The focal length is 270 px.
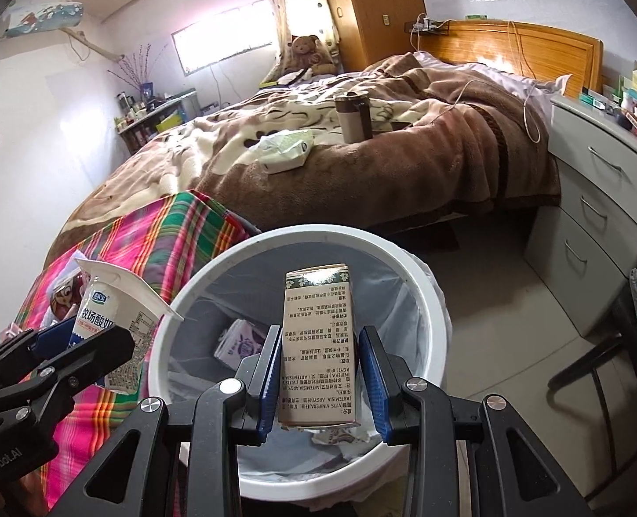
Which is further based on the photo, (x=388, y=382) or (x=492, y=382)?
(x=492, y=382)

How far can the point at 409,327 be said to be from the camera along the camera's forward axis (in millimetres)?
198

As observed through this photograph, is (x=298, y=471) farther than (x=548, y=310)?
No

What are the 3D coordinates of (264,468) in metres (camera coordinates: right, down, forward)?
(-0.040, 0.156, 0.154)

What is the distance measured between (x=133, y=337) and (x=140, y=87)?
9.508 feet

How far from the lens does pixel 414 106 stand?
0.664m

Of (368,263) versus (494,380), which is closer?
(368,263)

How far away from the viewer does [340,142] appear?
60.9cm

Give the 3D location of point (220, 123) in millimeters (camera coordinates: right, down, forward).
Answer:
(-415, -579, 1000)

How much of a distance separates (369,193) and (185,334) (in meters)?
0.422

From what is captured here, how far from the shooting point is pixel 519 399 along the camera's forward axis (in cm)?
45.7

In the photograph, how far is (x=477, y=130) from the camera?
1.641ft

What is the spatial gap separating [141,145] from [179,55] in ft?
3.120

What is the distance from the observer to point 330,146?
1.902ft

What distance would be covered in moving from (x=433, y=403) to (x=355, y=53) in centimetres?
226.2

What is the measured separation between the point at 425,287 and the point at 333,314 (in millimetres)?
103

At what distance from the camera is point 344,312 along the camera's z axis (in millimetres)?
105

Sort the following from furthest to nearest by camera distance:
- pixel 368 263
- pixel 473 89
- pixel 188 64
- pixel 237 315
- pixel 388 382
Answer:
pixel 188 64, pixel 473 89, pixel 237 315, pixel 368 263, pixel 388 382

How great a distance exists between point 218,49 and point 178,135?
1.480 m

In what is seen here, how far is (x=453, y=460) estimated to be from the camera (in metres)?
0.043

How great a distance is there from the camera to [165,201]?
429 millimetres

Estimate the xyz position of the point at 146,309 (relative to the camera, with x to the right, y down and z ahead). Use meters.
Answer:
(-0.090, 0.026, 0.119)

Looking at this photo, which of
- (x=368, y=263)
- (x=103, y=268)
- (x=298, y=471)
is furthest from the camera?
(x=368, y=263)
